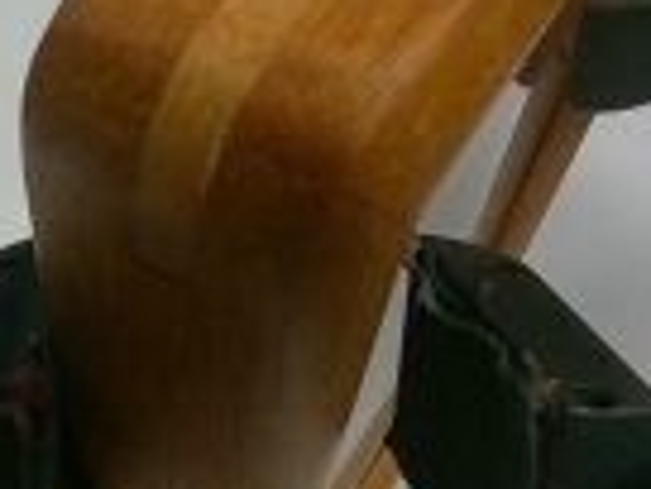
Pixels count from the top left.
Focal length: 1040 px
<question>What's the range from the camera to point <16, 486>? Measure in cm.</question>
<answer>7.2 cm</answer>
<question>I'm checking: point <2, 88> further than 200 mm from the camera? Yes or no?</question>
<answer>Yes</answer>
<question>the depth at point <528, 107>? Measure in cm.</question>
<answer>15.4 cm</answer>
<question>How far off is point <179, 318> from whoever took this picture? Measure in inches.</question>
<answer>2.8 in</answer>
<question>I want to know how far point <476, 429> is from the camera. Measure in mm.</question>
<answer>80 mm</answer>
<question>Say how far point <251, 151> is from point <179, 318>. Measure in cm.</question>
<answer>1.6 cm</answer>
